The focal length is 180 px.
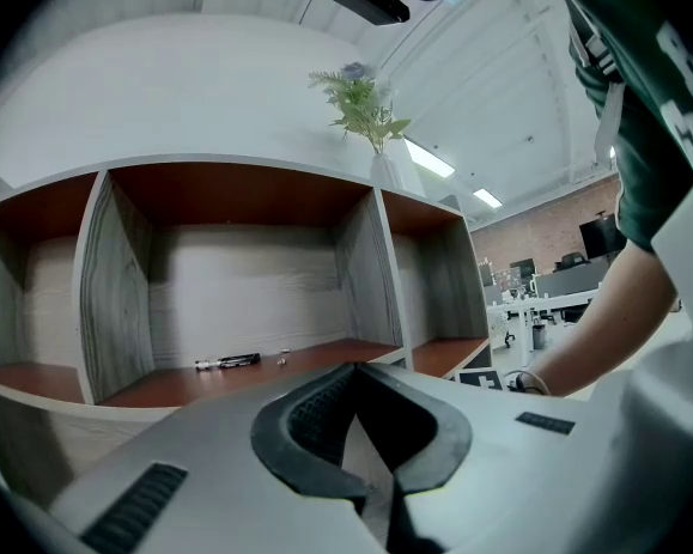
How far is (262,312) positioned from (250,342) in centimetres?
4.8

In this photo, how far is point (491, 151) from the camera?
6.689 feet

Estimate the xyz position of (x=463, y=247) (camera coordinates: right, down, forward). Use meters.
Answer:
(0.275, -0.071, 0.376)

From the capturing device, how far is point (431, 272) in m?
0.457

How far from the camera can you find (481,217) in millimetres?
3958

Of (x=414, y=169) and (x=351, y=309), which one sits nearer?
(x=351, y=309)

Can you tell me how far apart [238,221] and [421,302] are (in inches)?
16.83

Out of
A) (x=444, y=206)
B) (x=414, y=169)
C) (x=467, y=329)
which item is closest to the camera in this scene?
(x=444, y=206)

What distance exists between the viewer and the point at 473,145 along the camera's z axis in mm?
1964

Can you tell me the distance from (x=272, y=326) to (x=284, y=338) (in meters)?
0.026

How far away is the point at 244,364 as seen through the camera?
0.683ft

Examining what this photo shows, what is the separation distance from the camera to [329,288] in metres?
0.320

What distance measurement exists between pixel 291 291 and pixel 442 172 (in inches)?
100.36

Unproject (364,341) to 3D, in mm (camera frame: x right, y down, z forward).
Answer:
(27, 100, 269)

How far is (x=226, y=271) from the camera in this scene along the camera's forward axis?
9.62 inches

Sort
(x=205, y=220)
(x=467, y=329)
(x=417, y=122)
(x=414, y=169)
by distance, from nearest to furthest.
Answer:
(x=205, y=220), (x=467, y=329), (x=414, y=169), (x=417, y=122)

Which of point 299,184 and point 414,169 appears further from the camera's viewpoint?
point 414,169

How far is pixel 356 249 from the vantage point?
0.279 metres

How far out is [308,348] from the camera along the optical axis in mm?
272

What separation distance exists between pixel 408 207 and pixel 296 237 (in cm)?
20.8

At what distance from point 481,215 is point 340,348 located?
541.2 centimetres

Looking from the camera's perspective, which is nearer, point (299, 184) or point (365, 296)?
point (299, 184)

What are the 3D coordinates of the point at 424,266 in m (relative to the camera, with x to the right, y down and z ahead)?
(0.209, -0.029, 0.462)
